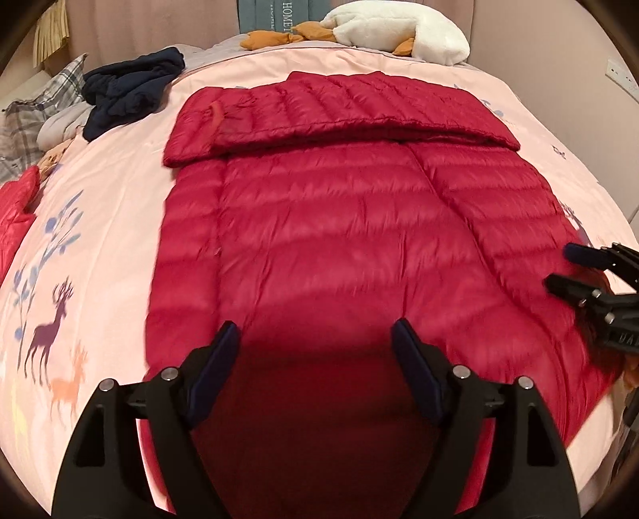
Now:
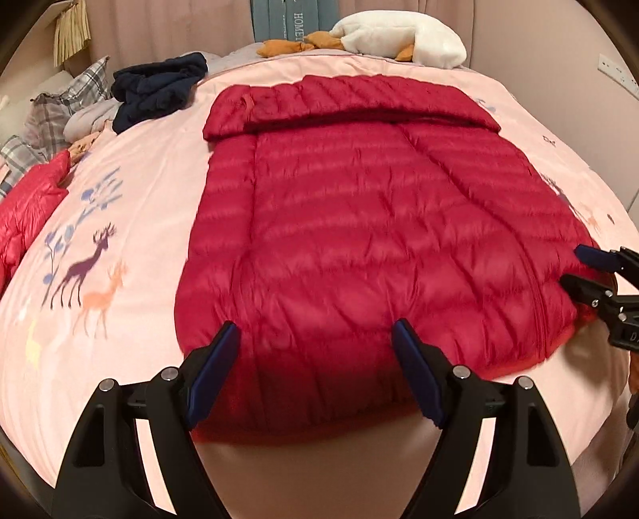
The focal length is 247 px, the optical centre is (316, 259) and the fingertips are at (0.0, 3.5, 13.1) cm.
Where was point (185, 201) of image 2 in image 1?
[140, 257]
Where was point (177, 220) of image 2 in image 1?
[130, 290]
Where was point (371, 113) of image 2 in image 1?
[376, 131]
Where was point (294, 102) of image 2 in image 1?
[275, 114]
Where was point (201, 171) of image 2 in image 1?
[159, 211]
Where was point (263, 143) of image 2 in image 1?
[232, 176]
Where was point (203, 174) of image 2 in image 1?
[161, 216]
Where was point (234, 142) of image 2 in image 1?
[198, 171]
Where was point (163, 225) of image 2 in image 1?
[117, 296]
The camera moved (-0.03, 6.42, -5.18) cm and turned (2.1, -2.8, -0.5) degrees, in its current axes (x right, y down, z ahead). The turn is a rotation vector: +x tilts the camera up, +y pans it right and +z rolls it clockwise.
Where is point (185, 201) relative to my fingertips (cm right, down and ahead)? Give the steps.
Match in image 1: (140, 257)
Lens distortion: too large to triangulate
Depth ≈ 21.8 cm
Right of the camera ≈ -13.2 cm
Down from the camera ≈ -5.8 cm
Offset = (right, down, depth) - fingertips = (-13.2, -5.8, 21.8) - (0.0, 3.5, 13.1) = (-13.2, -9.3, 8.7) cm
Between the fingers? no
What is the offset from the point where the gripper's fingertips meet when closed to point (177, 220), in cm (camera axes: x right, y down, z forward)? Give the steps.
Match in image 1: (130, 290)
Lens distortion: too large to triangulate
Depth ≈ 20.1 cm
Right of the camera ≈ -13.0 cm
Down from the camera ≈ -3.6 cm
Offset = (right, down, depth) - fingertips = (-13.0, -3.6, 20.1) - (0.0, 3.5, 13.1) = (-13.0, -7.1, 7.0) cm
Between the fingers? no
